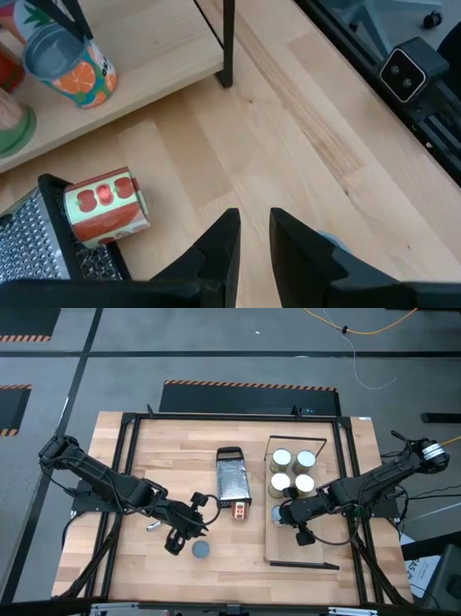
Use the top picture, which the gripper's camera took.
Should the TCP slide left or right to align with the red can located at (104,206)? Left for the red can located at (104,206).
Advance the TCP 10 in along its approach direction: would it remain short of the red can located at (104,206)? nope
